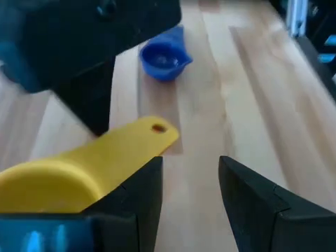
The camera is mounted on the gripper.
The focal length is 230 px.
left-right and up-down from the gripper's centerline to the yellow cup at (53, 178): 7 cm to the left and 1 cm down
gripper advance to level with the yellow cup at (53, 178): 1 cm
